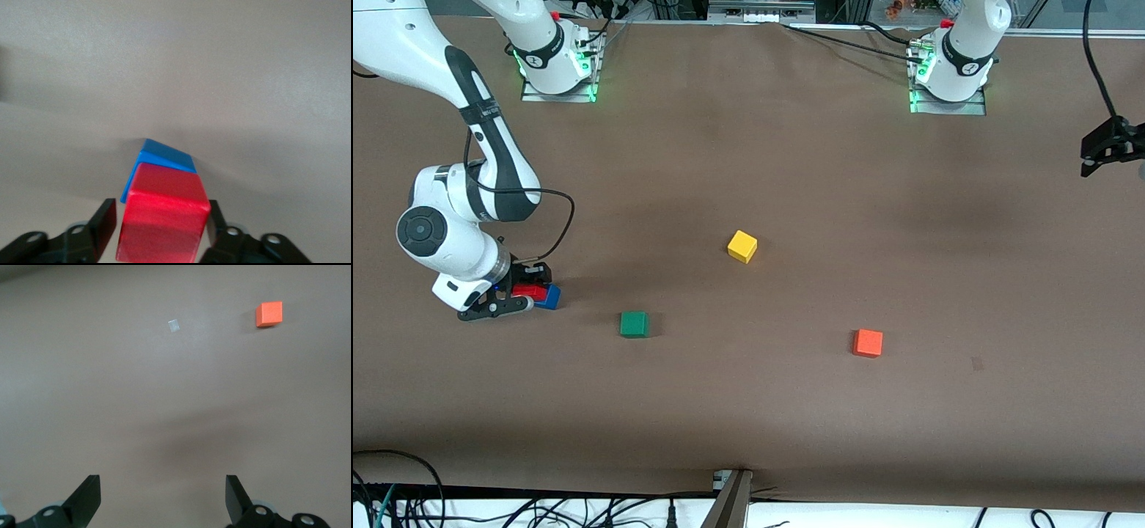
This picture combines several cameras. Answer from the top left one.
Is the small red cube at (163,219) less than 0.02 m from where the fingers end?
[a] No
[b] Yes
[a]
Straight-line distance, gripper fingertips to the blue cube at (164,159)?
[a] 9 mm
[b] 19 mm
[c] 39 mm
[c]
